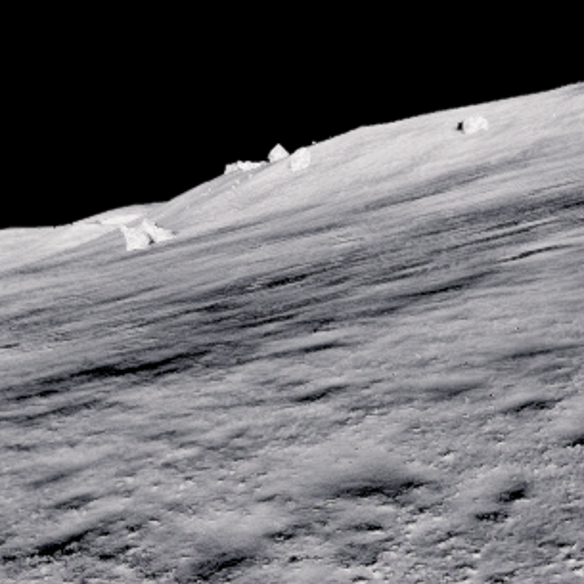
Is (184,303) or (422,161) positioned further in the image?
(422,161)

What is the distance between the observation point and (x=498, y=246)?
19508 mm

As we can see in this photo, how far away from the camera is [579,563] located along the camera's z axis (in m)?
4.98

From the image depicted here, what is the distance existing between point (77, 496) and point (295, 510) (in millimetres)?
3267

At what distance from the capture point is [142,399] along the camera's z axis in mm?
12047

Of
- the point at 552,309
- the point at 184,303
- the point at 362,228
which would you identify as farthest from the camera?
the point at 362,228

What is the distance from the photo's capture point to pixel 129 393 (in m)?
12.7

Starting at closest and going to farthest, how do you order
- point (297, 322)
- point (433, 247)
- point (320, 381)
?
1. point (320, 381)
2. point (297, 322)
3. point (433, 247)

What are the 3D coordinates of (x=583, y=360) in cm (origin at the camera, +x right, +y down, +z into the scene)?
(391, 87, 881)

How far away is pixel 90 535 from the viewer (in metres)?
7.10

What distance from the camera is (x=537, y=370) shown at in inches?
349

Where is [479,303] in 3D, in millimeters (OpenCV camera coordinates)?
(3839, 157, 13144)

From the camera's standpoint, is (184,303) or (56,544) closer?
(56,544)

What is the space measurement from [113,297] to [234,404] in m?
23.9

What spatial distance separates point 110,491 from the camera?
26.7ft

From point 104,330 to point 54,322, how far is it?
7351 mm

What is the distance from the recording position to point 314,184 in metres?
76.6

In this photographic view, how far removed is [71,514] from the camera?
7740 millimetres

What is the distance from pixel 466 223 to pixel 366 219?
13.4 meters

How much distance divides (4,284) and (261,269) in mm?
41783

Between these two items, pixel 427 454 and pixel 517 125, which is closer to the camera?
pixel 427 454

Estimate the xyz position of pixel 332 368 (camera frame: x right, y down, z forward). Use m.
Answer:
(0.67, 1.28, 11.13)

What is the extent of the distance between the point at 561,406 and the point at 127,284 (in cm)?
3325
